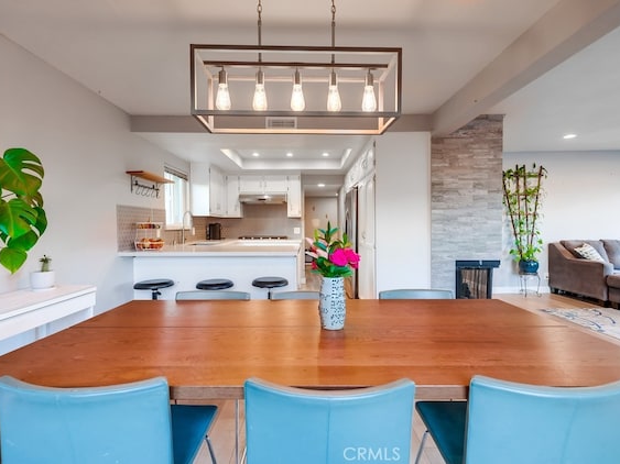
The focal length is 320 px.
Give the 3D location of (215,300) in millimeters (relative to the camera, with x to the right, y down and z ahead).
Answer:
(-584, 424, 1982)

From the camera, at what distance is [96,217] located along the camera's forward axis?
3.03 meters

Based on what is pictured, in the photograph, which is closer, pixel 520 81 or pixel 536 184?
pixel 520 81

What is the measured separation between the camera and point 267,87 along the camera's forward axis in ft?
9.62

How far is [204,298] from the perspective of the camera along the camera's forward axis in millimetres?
2107

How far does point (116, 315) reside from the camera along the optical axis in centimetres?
167

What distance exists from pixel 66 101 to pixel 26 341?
6.28 ft

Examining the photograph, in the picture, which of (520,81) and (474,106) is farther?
(474,106)

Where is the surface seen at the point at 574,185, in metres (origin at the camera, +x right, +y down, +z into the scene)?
(4.61, -0.82, 5.67)

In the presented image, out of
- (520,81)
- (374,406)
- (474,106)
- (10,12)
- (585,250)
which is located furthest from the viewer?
(585,250)

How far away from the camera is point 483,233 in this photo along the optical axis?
3.86 meters

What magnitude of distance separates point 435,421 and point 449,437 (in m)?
0.09

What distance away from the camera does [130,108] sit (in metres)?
3.45

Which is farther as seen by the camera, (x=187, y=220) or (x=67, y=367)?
(x=187, y=220)

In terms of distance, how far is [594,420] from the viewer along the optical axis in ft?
2.68

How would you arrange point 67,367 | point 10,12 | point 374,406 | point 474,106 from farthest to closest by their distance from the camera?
point 474,106
point 10,12
point 67,367
point 374,406

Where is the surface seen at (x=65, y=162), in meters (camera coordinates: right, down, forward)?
(-2.02, -0.58, 2.66)

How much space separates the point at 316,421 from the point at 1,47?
2987 mm

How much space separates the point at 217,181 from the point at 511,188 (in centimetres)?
512

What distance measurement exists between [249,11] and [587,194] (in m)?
6.45

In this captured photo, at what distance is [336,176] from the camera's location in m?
6.78

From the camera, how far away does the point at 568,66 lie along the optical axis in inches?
105

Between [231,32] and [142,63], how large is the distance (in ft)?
2.84
